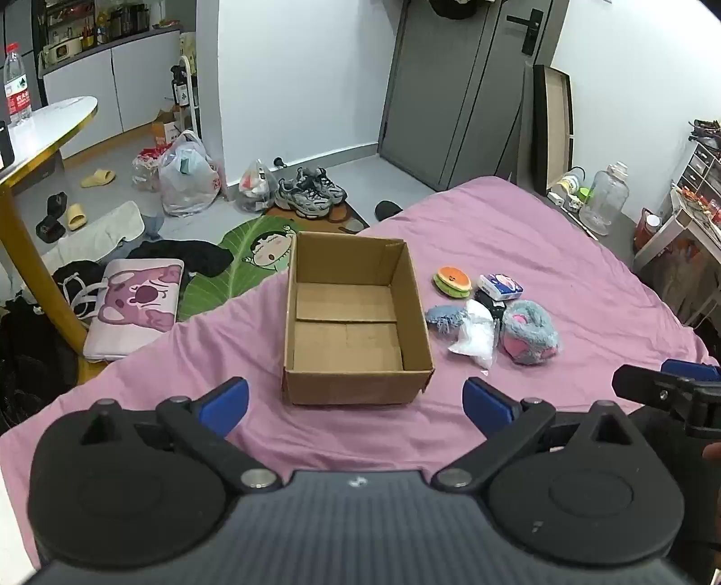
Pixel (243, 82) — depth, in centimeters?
102.2cm
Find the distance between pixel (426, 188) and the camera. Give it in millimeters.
1618mm
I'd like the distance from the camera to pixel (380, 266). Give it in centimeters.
47.8cm
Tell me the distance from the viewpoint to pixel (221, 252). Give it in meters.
1.120m
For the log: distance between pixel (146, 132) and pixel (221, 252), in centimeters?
146.9cm
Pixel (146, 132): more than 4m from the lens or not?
No
